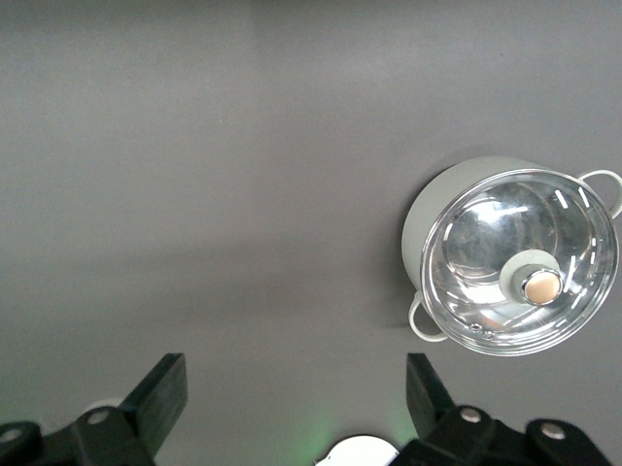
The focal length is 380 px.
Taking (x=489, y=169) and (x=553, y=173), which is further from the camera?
(x=489, y=169)

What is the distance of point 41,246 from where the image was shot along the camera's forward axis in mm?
607

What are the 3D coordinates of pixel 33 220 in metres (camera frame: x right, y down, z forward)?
(-0.447, -0.022, 0.595)

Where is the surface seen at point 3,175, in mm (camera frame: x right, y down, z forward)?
(-478, -91, 574)

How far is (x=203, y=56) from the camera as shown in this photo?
52.2 cm

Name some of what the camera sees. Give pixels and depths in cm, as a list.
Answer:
- grey pot (514, 258): 42.6 cm

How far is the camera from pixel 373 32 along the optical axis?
508 mm

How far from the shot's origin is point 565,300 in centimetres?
49.3

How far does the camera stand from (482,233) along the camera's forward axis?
1.766 ft

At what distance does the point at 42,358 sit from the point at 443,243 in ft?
2.360

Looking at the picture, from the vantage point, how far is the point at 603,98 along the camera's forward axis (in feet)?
1.716

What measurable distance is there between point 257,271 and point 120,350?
295 mm

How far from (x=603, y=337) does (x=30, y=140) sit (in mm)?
970

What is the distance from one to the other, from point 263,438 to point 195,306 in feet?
0.970

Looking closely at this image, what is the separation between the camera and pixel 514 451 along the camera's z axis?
0.097m

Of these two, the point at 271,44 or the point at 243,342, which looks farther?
the point at 243,342

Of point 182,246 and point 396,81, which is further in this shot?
point 182,246

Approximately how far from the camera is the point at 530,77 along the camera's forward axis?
518mm
